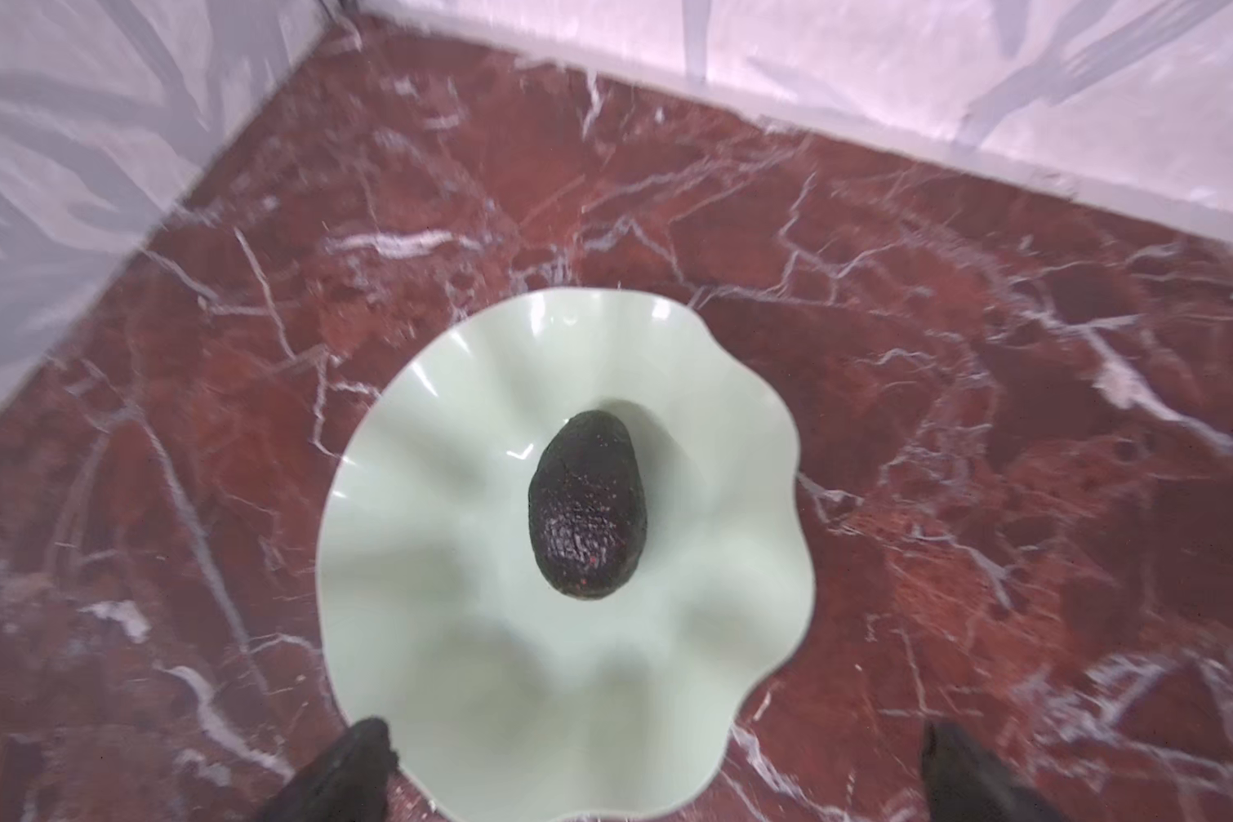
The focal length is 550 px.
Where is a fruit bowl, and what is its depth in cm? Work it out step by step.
Location: (556, 707)
Edges: (531, 294), (592, 815)
Apparent size = √((592 - 531)² + (815 - 294)²) = 525 px
Physical size ≈ 22.4 cm
Distance = focal length · physical size / apparent size = 550 · 22.4 / 525 = 23.5 cm
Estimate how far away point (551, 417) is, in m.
0.317
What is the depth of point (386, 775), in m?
0.094
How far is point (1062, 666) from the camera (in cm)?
25.1
